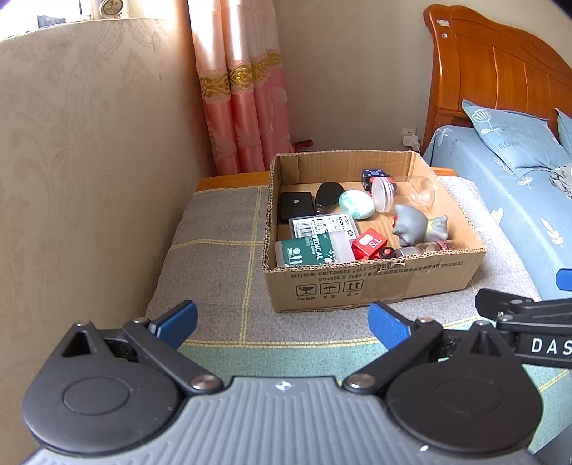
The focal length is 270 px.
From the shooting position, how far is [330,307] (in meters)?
0.292

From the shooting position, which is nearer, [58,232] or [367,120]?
[58,232]

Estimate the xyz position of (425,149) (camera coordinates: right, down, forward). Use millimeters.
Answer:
(722, -459, 1149)

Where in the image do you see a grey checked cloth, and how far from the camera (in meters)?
[215, 229], 0.400 meters

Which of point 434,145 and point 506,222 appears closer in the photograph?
point 506,222

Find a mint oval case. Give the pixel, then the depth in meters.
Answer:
[356, 204], 0.374 meters

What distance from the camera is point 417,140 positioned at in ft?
3.974

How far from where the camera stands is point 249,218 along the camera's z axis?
1.379 feet

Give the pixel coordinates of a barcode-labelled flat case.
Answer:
(324, 225)

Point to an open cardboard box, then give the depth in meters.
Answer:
[361,283], 0.262 meters

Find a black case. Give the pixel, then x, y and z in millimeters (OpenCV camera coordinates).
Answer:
[296,204], at (20, -54, 399)

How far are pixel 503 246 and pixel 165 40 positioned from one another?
72.2 cm

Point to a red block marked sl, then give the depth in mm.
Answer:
(370, 243), 305 mm

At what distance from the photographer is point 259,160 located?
648 millimetres

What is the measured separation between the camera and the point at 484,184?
0.718 m

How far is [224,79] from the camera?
0.481 m

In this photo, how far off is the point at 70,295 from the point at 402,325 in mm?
282

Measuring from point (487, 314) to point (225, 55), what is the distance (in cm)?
60.0

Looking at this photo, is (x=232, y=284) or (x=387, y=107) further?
(x=387, y=107)

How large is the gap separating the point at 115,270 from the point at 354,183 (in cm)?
40.1

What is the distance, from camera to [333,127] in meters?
1.228

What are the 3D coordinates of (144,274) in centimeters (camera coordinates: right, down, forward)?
(-20.4, 5.0, 35.3)

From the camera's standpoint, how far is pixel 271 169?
1.275 ft
